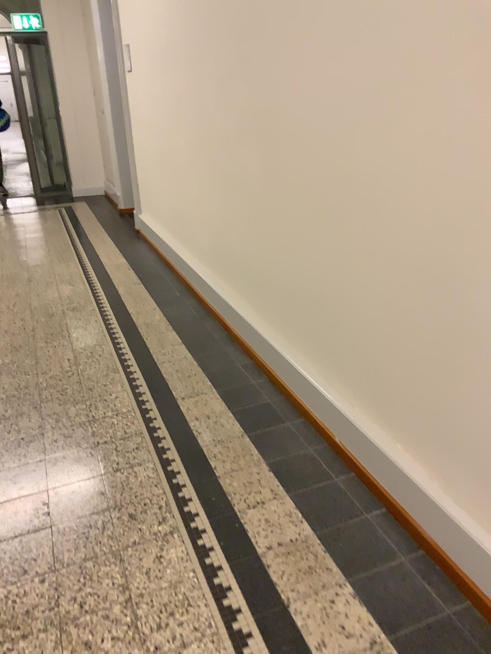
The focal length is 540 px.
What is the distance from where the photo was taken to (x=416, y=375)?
5.41ft

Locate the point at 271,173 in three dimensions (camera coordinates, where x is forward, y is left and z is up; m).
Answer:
(2.39, -0.12, 0.65)

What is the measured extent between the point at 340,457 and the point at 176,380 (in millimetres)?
983

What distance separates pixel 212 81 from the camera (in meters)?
2.92

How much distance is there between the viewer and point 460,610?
148 centimetres

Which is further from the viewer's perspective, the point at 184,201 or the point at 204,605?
the point at 184,201

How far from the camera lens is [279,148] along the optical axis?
228 centimetres

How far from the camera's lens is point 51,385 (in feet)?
9.06

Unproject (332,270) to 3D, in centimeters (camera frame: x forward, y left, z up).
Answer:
(204, -33, 18)

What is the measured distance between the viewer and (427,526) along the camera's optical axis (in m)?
1.65

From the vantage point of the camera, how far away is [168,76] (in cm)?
378

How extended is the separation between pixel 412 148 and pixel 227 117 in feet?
5.02

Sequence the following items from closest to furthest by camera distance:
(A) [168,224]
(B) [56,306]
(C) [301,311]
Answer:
(C) [301,311]
(B) [56,306]
(A) [168,224]

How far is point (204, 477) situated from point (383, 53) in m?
1.55

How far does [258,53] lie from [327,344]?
1271mm

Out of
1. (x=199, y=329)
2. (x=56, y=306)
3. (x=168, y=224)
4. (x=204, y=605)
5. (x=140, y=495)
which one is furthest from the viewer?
(x=168, y=224)

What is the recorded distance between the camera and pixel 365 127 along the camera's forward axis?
65.9 inches

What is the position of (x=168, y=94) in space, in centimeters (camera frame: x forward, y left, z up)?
(385, 54, 160)

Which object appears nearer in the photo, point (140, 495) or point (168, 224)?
point (140, 495)

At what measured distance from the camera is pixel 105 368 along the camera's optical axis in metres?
2.92

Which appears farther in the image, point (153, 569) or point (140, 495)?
point (140, 495)

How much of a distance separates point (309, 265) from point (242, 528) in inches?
40.7

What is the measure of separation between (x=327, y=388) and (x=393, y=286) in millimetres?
678
